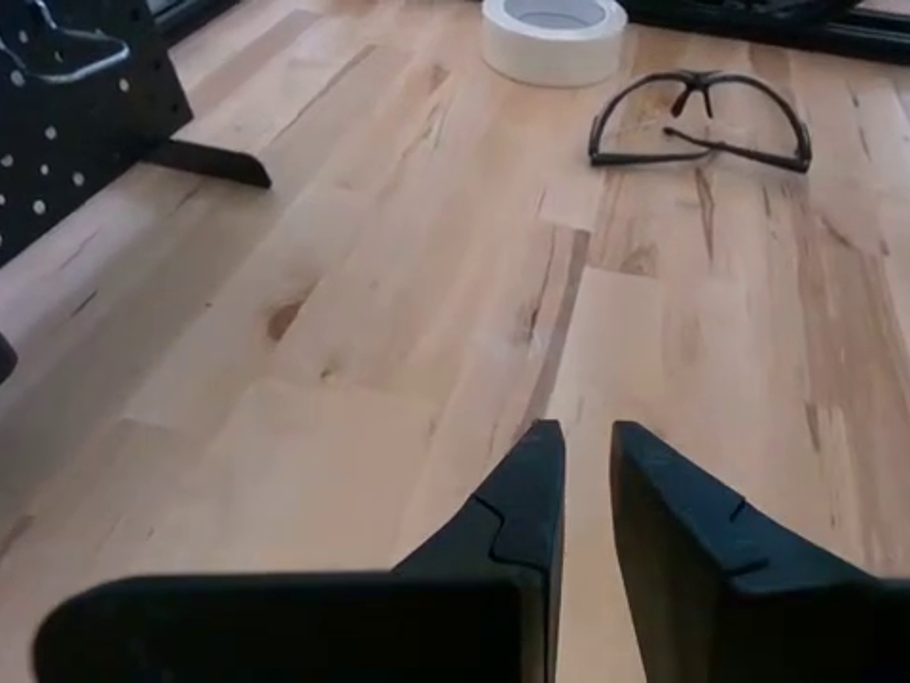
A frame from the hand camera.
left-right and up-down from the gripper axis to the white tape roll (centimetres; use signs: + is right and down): +0, -12
